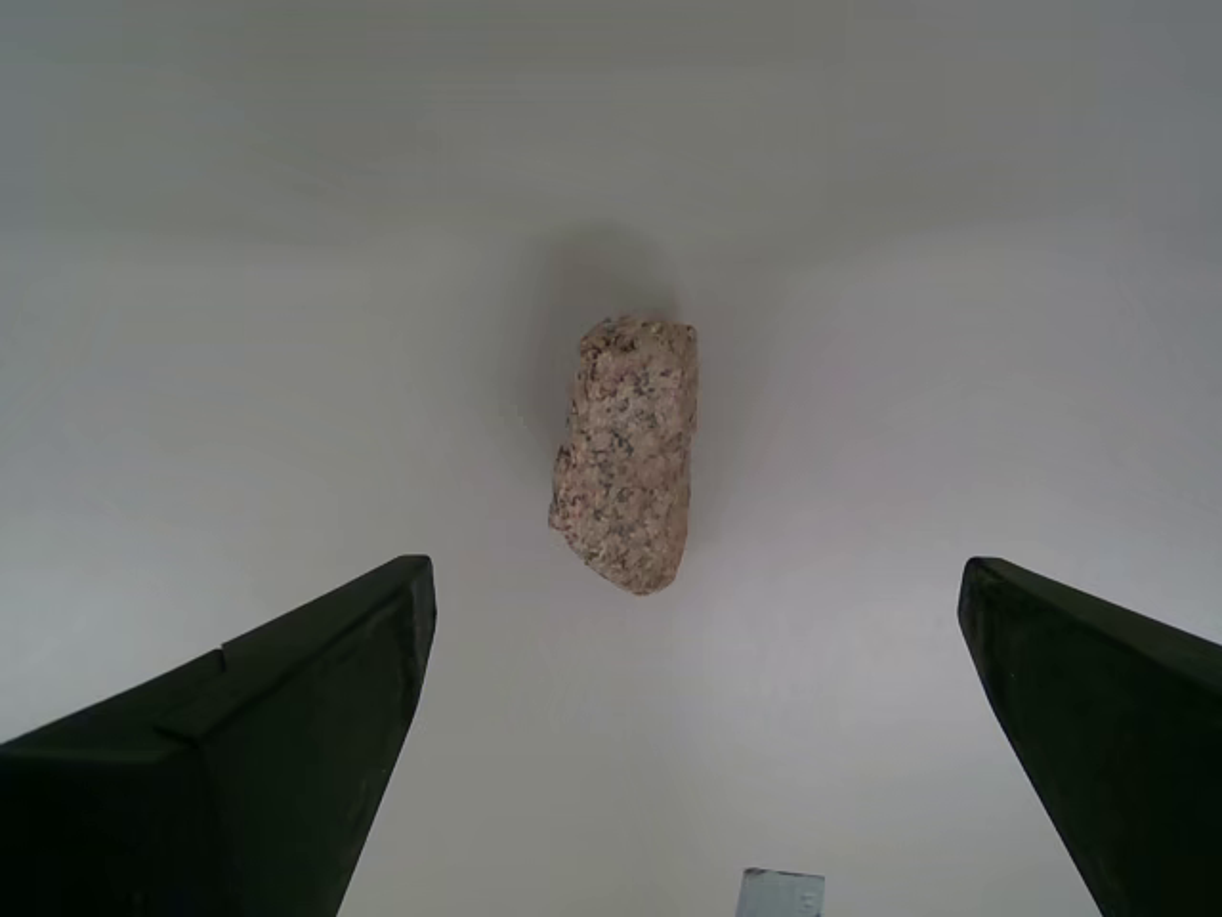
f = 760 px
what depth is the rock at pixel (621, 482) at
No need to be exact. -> ~16 cm
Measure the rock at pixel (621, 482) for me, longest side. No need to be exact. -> ~6 cm
